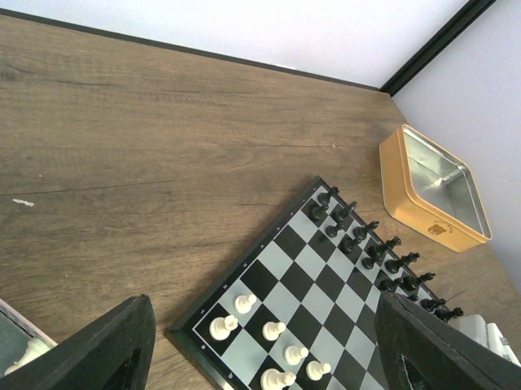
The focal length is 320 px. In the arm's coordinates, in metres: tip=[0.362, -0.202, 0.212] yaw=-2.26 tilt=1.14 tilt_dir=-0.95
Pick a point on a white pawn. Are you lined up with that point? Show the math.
White pawn: at (221, 325)
Where the gripper would land if lowered vertically: (135, 384)
Gap right in the image ≈ 0.054 m
Gap up in the image ≈ 0.043 m
Image right, in the arm's axes = (cos(yaw), sin(yaw)) = (cos(-2.26), sin(-2.26)) = (-0.636, -0.772)
Image up, in the arm's axes = (-sin(yaw), cos(yaw)) = (0.772, -0.636)
Move = gap right × image right + gap up × image up = 0.054 × (-0.636, -0.772) + 0.043 × (0.772, -0.636) = (-0.001, -0.069) m
New position = tip + move = (0.362, -0.202) + (-0.001, -0.069) = (0.361, -0.271) m
Length of the move = √((-0.001)² + (-0.069)²) = 0.069 m
Lined up (within 0.02 m)? 0.069 ≥ 0.02, so no
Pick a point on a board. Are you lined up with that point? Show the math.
Board: at (312, 288)
Where the gripper would land if lowered vertically: (135, 384)
Gap right in the image ≈ 0.157 m
Gap up in the image ≈ 0.097 m
Image right, in the arm's axes = (cos(yaw), sin(yaw)) = (cos(-2.26), sin(-2.26)) = (-0.636, -0.772)
Image up, in the arm's axes = (-sin(yaw), cos(yaw)) = (0.772, -0.636)
Move = gap right × image right + gap up × image up = 0.157 × (-0.636, -0.772) + 0.097 × (0.772, -0.636) = (-0.025, -0.183) m
New position = tip + move = (0.362, -0.202) + (-0.025, -0.183) = (0.337, -0.385) m
Length of the move = √((-0.025)² + (-0.183)²) = 0.185 m
Lined up (within 0.02 m)? 0.185 ≥ 0.02, so no
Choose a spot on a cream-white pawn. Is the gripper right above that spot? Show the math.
Cream-white pawn: at (294, 353)
Where the gripper would land if lowered vertically: (135, 384)
Gap right in the image ≈ 0.127 m
Gap up in the image ≈ 0.028 m
Image right, in the arm's axes = (cos(yaw), sin(yaw)) = (cos(-2.26), sin(-2.26)) = (-0.636, -0.772)
Image up, in the arm's axes = (-sin(yaw), cos(yaw)) = (0.772, -0.636)
Move = gap right × image right + gap up × image up = 0.127 × (-0.636, -0.772) + 0.028 × (0.772, -0.636) = (-0.059, -0.116) m
New position = tip + move = (0.362, -0.202) + (-0.059, -0.116) = (0.303, -0.318) m
Length of the move = √((-0.059)² + (-0.116)²) = 0.130 m
Lined up (within 0.02 m)? 0.130 ≥ 0.02, so no
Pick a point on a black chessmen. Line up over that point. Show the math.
Black chessmen: at (393, 266)
Where the gripper would land if lowered vertically: (135, 384)
Gap right in the image ≈ 0.284 m
Gap up in the image ≈ 0.145 m
Image right, in the arm's axes = (cos(yaw), sin(yaw)) = (cos(-2.26), sin(-2.26)) = (-0.636, -0.772)
Image up, in the arm's axes = (-sin(yaw), cos(yaw)) = (0.772, -0.636)
Move = gap right × image right + gap up × image up = 0.284 × (-0.636, -0.772) + 0.145 × (0.772, -0.636) = (-0.069, -0.311) m
New position = tip + move = (0.362, -0.202) + (-0.069, -0.311) = (0.293, -0.513) m
Length of the move = √((-0.069)² + (-0.311)²) = 0.319 m
Lined up before the move (within 0.02 m)? 0.319 ≥ 0.02, so no
